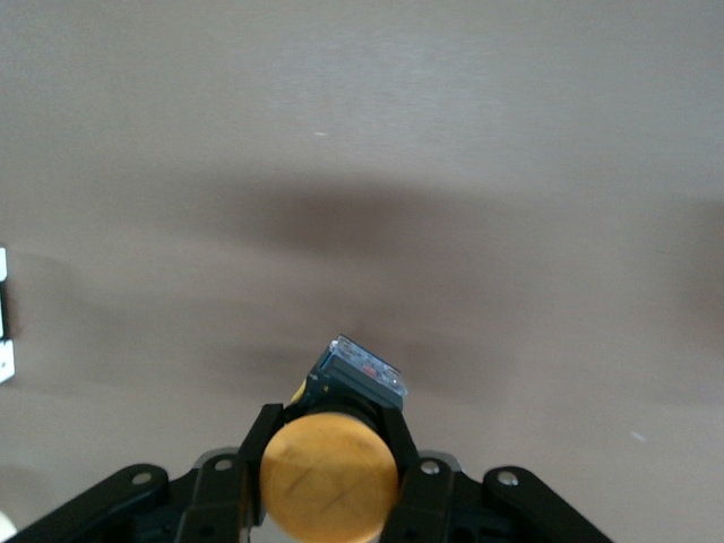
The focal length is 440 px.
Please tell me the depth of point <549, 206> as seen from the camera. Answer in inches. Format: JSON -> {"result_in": 8.3}
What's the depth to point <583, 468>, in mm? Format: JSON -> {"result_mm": 248}
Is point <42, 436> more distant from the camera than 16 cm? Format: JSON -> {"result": true}
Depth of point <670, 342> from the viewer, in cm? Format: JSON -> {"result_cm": 22.8}
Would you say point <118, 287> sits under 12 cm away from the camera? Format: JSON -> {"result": false}
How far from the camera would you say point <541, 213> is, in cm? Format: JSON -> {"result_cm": 21.1}
